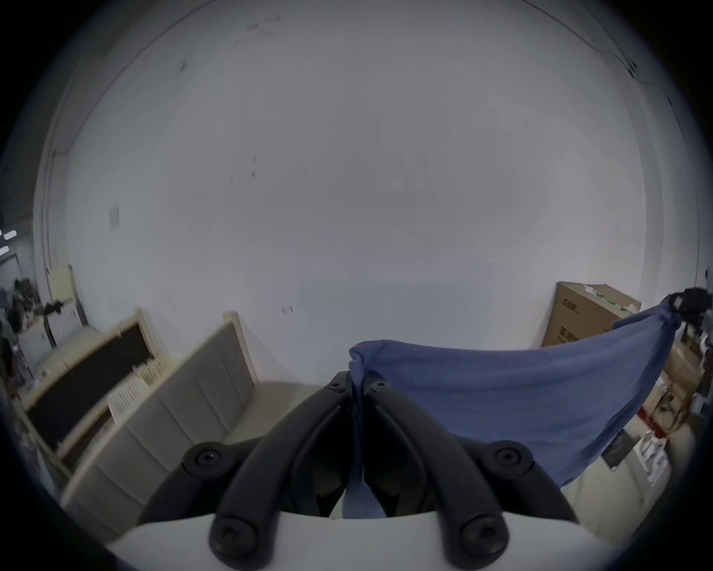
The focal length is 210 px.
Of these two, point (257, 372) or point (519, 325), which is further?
point (257, 372)

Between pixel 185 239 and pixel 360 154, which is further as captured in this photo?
pixel 185 239

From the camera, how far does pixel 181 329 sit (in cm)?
93.0

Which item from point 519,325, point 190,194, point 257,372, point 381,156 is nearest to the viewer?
point 381,156

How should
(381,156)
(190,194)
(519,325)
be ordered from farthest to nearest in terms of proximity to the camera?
1. (519,325)
2. (190,194)
3. (381,156)

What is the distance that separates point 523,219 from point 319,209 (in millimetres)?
794

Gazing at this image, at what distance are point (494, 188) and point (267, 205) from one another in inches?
33.43

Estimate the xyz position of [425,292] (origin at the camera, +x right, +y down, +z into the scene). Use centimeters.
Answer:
(25.8, 2.2, 76.8)

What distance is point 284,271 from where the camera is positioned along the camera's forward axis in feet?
2.56

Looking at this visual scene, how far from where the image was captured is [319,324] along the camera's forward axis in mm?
840

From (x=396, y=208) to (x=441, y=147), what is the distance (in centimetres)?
28.5

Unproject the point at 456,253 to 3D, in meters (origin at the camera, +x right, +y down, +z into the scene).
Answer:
(0.365, -0.120, 0.714)

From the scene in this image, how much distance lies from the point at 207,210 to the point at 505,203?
3.948 ft

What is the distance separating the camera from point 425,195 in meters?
0.66

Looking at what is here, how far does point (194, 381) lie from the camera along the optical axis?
53.1 centimetres

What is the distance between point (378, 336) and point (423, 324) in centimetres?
18.4

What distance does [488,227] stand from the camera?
0.67 m

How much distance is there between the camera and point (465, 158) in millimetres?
598

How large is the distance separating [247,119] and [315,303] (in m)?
0.81

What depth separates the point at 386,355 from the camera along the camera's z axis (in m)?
0.15

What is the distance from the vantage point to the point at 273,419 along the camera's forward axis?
71.7cm

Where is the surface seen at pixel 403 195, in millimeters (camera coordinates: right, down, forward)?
(157, -309, 667)

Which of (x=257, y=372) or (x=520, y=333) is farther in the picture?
(x=257, y=372)
